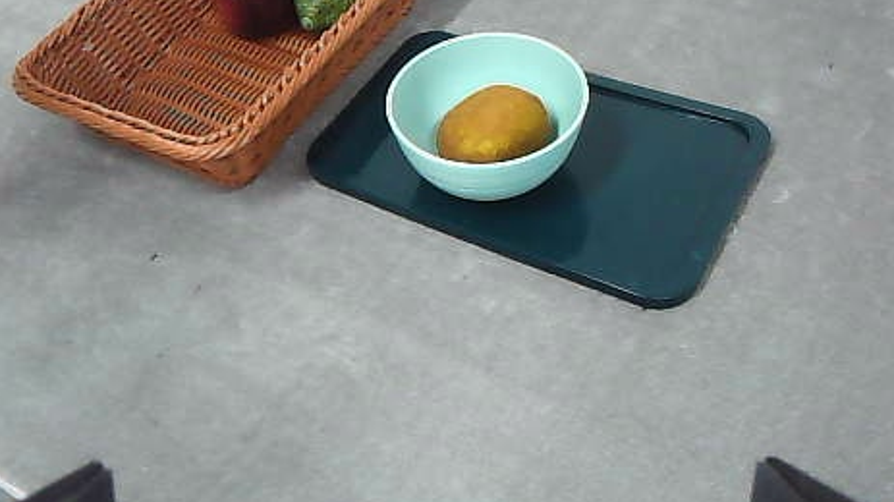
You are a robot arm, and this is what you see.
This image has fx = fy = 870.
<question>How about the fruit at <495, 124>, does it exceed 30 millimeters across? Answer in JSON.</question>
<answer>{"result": true}</answer>
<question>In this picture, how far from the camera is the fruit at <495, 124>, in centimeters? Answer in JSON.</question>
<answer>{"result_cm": 51.8}</answer>
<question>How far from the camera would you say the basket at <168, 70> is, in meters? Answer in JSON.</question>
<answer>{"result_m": 0.649}</answer>
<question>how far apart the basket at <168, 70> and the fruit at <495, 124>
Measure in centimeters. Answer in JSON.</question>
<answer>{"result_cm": 27.5}</answer>
